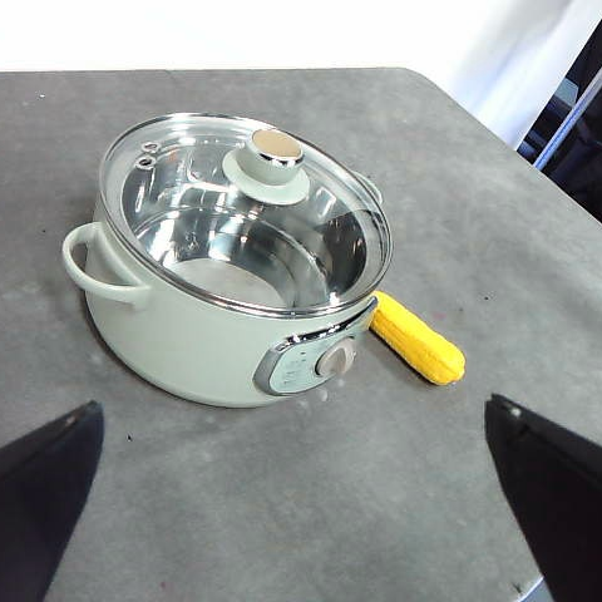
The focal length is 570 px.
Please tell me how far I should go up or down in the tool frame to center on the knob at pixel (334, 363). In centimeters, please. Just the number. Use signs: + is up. -12.6
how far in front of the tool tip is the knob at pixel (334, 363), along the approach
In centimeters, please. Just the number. 27.9
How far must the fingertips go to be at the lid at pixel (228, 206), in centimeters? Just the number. 42.6
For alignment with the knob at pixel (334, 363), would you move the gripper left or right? right
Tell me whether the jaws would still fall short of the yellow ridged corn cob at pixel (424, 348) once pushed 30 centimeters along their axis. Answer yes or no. Yes.
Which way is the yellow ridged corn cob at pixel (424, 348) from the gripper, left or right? right
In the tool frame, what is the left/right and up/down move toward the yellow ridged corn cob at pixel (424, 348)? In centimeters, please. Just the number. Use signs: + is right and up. 12.7, -16.6
